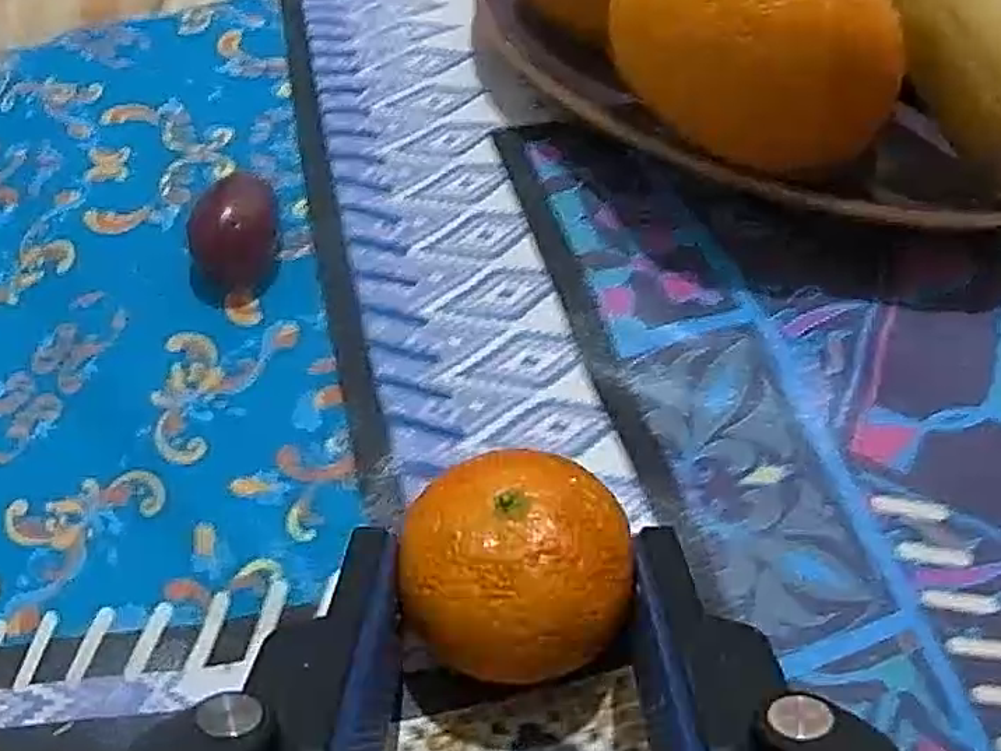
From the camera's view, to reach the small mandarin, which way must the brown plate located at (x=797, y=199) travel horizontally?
left
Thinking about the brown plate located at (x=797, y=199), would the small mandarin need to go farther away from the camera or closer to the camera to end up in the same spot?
farther
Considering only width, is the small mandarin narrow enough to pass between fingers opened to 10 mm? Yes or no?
no
